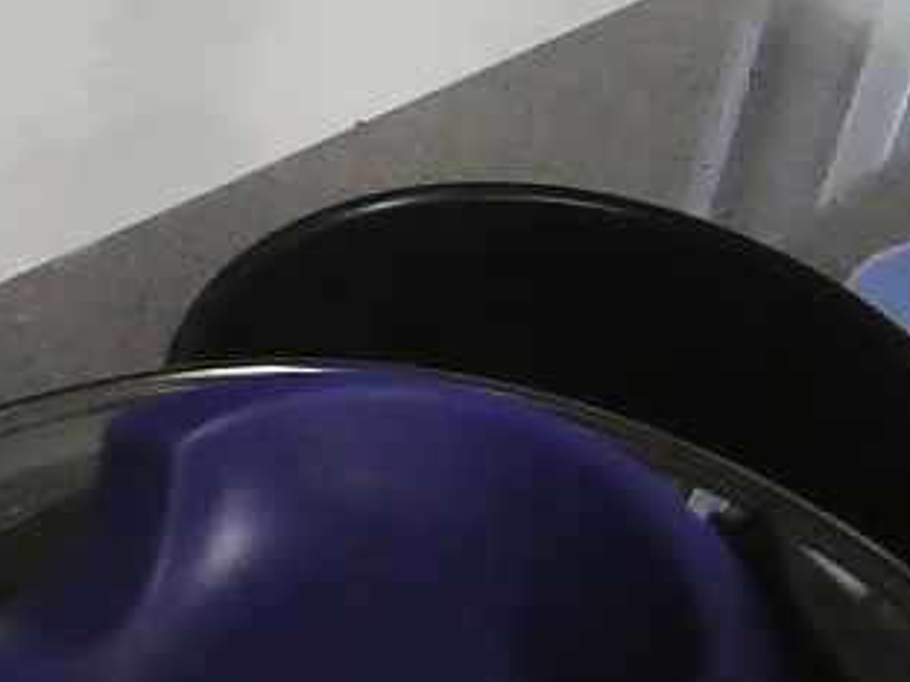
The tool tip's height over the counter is 0.241 m.
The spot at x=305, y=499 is 0.263 m above the counter.
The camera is 0.333 m above the counter.
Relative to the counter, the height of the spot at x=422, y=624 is 0.259 m.
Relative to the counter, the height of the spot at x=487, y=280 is 0.120 m.
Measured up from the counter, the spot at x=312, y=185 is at 0.000 m.
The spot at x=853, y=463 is 0.112 m above the counter.
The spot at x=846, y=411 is 0.120 m above the counter.
